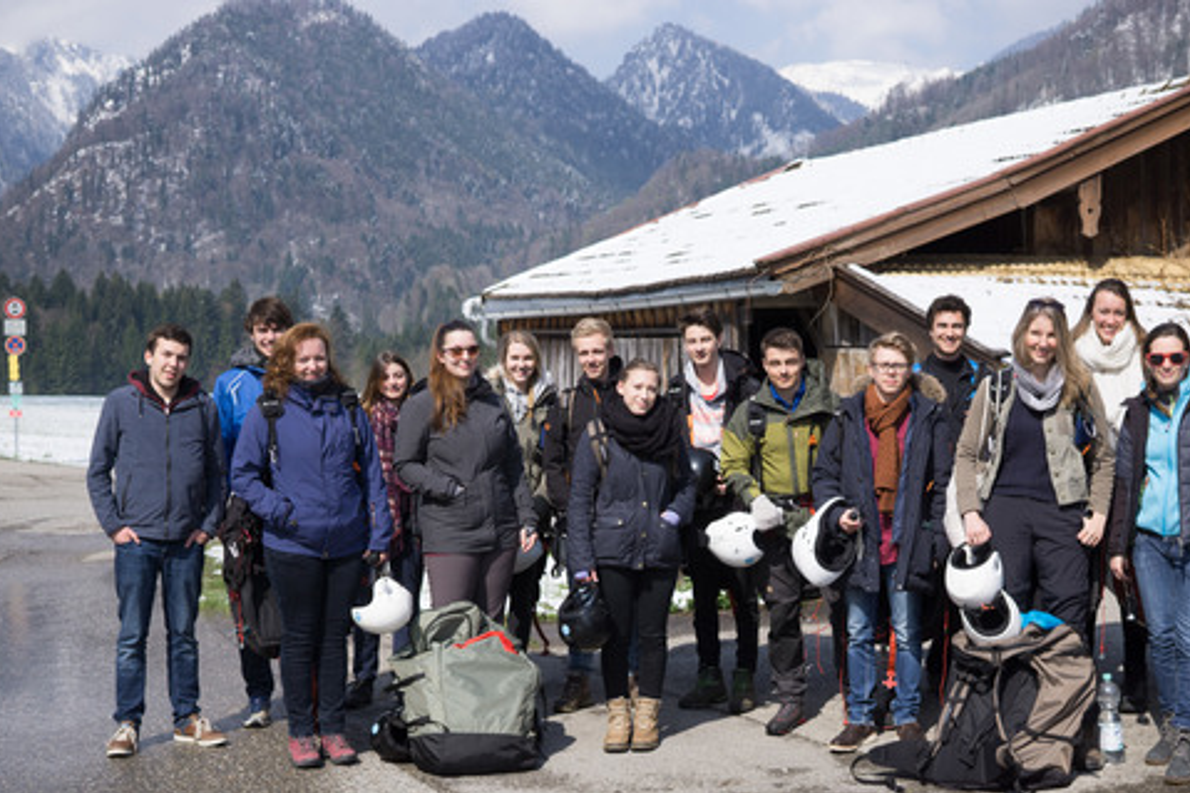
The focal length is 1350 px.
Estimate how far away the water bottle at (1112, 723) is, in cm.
601.6
